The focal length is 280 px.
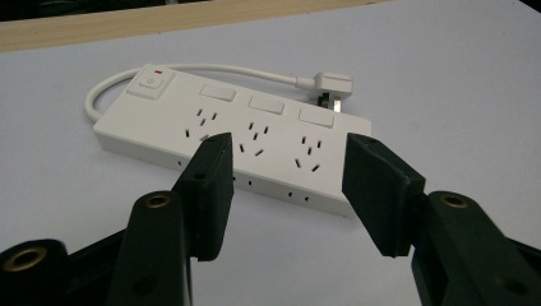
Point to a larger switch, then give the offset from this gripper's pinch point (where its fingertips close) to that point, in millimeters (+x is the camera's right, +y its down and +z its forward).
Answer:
(152,83), offset (-111, -66, 124)

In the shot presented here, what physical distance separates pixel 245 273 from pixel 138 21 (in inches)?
13.87

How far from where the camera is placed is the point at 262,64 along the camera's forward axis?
1.005 ft

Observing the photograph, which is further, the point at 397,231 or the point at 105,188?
the point at 105,188

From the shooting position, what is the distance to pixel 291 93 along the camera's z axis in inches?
11.18

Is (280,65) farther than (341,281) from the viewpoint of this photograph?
Yes

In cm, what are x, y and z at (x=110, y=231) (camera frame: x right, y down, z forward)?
(-10.9, 5.4, 18.9)

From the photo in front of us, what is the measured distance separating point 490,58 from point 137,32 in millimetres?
462

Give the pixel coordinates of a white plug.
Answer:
[328,86]

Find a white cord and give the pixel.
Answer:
(229, 69)

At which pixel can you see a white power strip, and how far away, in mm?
(236, 119), 226 mm

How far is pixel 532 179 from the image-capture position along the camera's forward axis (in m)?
0.251

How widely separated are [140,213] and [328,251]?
159 millimetres

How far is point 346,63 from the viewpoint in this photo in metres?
0.323

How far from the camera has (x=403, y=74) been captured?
1.047ft

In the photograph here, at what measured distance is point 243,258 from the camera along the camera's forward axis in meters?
0.189

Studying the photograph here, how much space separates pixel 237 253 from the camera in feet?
0.623

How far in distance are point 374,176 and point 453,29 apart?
1.390 ft

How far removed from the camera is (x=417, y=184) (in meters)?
0.076

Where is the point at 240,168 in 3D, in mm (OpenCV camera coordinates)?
(-21, 12, 201)

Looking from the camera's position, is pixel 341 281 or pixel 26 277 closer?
pixel 26 277
